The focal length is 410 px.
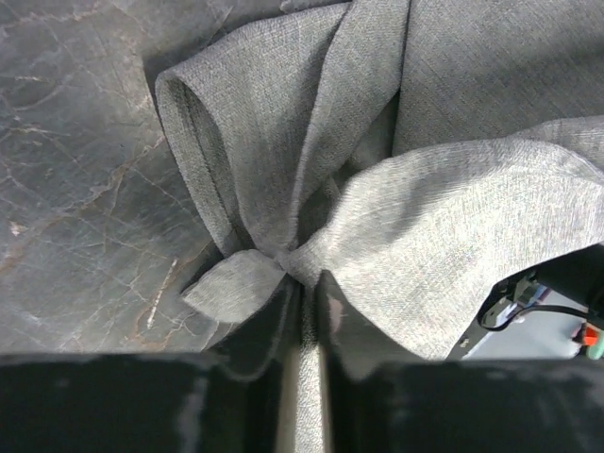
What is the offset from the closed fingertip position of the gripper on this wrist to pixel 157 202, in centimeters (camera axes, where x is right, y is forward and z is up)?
(-5.6, 0.4, 2.8)

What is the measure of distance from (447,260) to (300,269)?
5.5 cm

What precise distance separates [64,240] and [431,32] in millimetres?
170

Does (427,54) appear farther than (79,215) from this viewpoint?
Yes

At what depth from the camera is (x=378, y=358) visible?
0.242ft

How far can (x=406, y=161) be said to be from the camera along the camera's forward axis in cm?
13.9

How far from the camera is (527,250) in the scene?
152mm

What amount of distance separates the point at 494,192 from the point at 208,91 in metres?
0.10

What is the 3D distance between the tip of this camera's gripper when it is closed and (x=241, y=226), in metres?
0.05

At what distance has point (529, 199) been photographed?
0.14 meters

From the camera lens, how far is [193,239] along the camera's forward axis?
0.17 metres

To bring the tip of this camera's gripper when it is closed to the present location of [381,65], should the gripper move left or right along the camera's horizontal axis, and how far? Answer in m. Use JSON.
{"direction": "right", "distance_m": 0.034}

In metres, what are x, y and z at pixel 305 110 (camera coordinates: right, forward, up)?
(0.001, 0.173, 0.049)

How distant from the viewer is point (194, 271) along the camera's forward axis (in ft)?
0.58

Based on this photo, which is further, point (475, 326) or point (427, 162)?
point (475, 326)

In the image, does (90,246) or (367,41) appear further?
(367,41)

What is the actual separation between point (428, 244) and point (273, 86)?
83mm

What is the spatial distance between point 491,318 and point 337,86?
0.34m

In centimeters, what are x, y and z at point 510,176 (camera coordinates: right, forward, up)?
(6.9, 13.2, 1.6)

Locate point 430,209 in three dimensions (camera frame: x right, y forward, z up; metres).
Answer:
(0.044, 0.137, 0.006)

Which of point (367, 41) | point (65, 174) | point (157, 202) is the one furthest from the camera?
point (367, 41)

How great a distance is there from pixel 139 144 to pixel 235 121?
34 mm

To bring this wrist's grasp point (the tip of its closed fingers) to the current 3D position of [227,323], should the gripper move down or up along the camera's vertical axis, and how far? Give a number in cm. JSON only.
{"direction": "down", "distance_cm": 2.8}

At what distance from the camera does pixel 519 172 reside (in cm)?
13.1

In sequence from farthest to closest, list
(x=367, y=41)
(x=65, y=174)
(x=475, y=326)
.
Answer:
1. (x=475, y=326)
2. (x=367, y=41)
3. (x=65, y=174)

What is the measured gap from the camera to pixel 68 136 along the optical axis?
0.13 meters

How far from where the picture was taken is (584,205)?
140mm
